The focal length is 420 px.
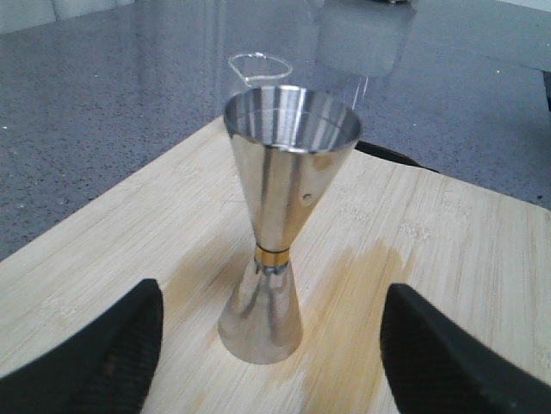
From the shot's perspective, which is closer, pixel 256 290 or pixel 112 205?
pixel 256 290

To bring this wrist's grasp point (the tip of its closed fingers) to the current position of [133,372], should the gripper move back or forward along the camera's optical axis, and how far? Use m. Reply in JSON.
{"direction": "back", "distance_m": 0.026}

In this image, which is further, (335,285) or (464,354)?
(335,285)

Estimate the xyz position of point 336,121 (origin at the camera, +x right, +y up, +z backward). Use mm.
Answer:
(21, 24, -151)

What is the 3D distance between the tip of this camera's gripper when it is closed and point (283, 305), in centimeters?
8.2

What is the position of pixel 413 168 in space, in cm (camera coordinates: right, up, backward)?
(11.3, 1.7, -35.0)

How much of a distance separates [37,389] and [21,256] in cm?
18.3

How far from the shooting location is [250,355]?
0.627 ft

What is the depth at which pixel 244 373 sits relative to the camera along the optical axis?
186 millimetres

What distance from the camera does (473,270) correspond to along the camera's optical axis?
259 millimetres

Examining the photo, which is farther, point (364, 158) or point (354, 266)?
point (364, 158)

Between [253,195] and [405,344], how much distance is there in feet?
0.23

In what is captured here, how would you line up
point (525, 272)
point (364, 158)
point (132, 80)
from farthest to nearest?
point (132, 80) > point (364, 158) > point (525, 272)

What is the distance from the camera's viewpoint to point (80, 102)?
0.40 meters

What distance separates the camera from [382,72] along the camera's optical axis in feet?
1.92

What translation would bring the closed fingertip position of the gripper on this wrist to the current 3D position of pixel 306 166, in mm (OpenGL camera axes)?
(10, 40, -15)

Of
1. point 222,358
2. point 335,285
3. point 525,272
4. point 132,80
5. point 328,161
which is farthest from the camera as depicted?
point 132,80

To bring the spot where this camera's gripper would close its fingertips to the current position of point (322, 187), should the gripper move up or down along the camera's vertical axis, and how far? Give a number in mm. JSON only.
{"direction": "up", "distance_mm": 34}

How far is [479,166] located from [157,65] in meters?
0.36

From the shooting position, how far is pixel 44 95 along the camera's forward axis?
1.314 ft

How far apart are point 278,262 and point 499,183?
288 mm

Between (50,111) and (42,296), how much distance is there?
0.23m

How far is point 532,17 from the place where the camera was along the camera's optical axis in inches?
40.92

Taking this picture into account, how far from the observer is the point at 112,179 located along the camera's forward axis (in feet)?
1.03

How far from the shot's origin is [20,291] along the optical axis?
8.03 inches

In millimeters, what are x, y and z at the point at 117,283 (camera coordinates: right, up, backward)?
(-80, -47, -215)

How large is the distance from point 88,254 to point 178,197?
0.07 m
